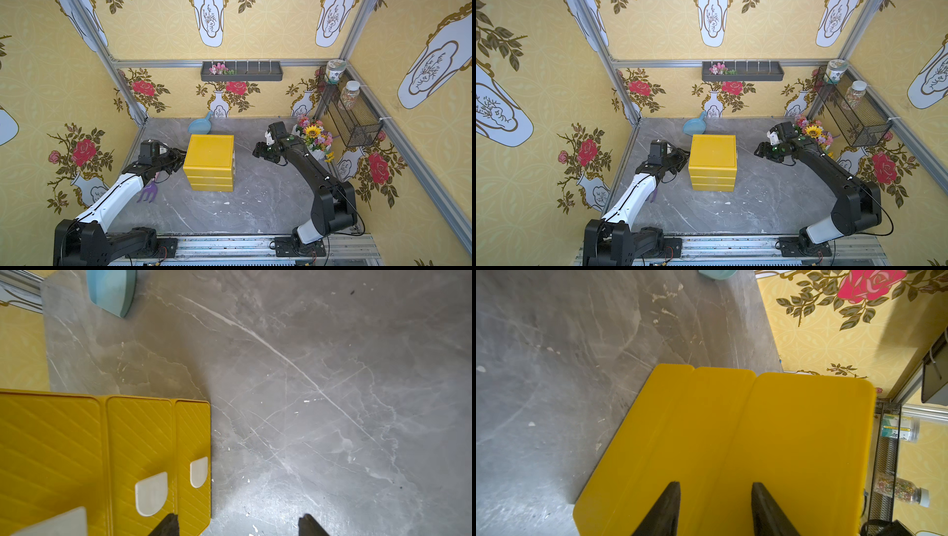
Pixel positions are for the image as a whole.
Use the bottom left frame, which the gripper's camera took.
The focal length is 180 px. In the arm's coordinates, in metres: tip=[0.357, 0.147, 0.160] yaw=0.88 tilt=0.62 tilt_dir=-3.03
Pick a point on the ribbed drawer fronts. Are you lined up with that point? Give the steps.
Ribbed drawer fronts: at (46, 441)
Going straight down, the gripper lands at: (289, 459)
Error right in the picture ≈ -0.124 m
Error up in the picture ≈ 0.036 m
Picture right, in the arm's axes = (cos(yaw), sin(yaw)) = (cos(0.88), sin(0.88)) = (0.637, 0.771)
Picture up, in the arm's axes = (-sin(yaw), cos(yaw)) = (-0.771, 0.637)
Move = error right * picture right + error up * picture up = -0.124 * (0.637, 0.771) + 0.036 * (-0.771, 0.637) = (-0.107, -0.073) m
New position = tip + move = (0.357, 0.147) + (-0.107, -0.073) = (0.250, 0.074) m
Length of the move = sqrt((-0.107)^2 + (-0.073)^2) = 0.130 m
Lined up (within 0.02 m)? 0.130 >= 0.02, so no
